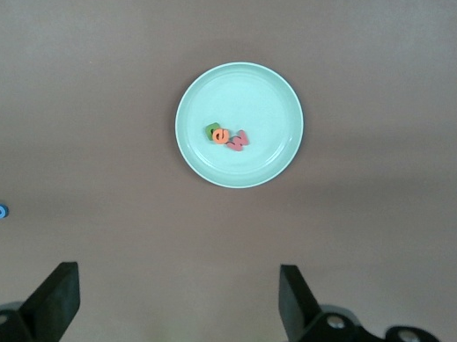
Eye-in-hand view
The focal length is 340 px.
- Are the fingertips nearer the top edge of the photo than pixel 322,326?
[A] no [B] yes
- [B]
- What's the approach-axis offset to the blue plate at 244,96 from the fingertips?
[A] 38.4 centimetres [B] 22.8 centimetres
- [A]
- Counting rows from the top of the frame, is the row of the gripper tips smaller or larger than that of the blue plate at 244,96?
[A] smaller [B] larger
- [B]
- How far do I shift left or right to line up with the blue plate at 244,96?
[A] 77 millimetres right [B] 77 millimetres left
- [A]
